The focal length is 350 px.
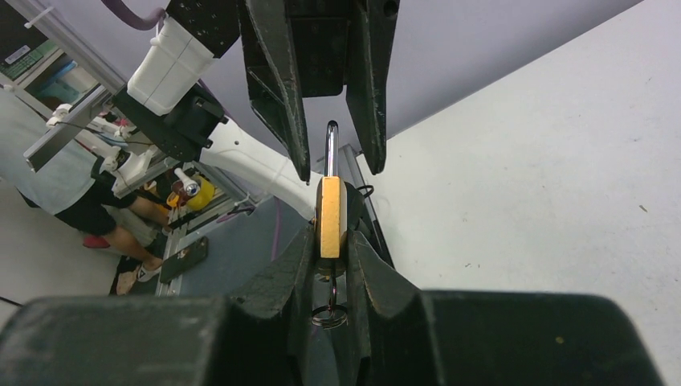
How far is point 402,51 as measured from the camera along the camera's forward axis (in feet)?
2.348

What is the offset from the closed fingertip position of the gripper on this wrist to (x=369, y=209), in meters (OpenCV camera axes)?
(0.066, 0.015, 0.545)

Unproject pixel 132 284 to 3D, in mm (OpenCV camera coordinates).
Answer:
(-1371, 610, 2301)

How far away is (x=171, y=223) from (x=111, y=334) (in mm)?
1110

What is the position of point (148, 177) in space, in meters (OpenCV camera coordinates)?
(-0.704, -0.056, 1.291)

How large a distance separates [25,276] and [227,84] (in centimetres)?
208.9

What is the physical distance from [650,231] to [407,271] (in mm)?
325

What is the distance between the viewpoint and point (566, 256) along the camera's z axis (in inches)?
18.54

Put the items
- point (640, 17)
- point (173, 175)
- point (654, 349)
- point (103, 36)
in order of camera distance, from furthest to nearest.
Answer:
point (173, 175), point (640, 17), point (103, 36), point (654, 349)

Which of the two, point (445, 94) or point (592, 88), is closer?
point (592, 88)

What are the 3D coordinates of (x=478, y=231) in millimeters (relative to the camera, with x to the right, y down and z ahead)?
(224, 62, 556)

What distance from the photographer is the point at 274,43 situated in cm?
16.4

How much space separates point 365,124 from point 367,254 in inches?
3.52

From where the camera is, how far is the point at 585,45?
685 mm

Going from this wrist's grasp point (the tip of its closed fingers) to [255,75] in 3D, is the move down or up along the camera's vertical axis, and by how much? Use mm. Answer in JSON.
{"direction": "up", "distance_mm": 85}

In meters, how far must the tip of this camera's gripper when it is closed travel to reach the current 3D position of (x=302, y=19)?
0.123

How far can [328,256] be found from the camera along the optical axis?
12.3 cm

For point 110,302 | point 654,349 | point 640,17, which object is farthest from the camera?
point 640,17

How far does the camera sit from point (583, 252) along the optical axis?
46.3 centimetres

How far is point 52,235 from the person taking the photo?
7.072 ft

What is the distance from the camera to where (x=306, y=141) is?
0.167 metres

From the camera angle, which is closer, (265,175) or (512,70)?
(265,175)

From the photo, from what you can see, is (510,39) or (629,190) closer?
(629,190)

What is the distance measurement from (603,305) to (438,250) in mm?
560

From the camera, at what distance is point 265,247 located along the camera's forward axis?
30.53 inches

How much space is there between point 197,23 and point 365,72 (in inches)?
7.87

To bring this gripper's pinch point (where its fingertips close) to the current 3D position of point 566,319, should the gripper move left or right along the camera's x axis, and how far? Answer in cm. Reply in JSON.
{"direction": "right", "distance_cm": 2.5}
